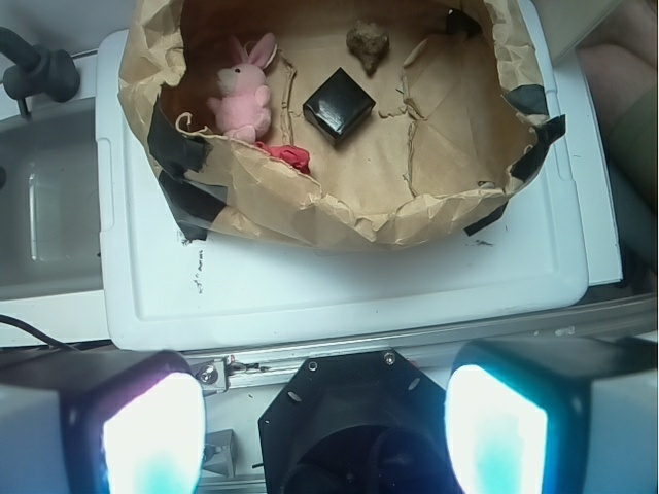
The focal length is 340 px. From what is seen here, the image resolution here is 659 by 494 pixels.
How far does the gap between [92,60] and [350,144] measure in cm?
26.2

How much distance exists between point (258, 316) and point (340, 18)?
0.269m

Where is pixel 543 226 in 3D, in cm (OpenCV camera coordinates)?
(19.5, -2.1, 27.9)

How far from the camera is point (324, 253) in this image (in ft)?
0.928

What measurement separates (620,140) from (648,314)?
0.300 m

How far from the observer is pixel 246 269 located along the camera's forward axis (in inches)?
11.21

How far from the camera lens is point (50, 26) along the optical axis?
0.905 ft

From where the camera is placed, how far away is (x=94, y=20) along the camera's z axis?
0.283 metres

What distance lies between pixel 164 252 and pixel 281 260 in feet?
0.333

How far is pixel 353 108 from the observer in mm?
270

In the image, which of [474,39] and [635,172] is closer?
[474,39]

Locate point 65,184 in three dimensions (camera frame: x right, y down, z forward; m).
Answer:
(-0.228, -0.062, 0.298)

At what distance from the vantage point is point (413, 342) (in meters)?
0.277

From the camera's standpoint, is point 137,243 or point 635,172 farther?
point 635,172

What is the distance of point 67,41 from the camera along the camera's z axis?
297 mm

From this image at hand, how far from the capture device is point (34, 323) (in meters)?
0.292
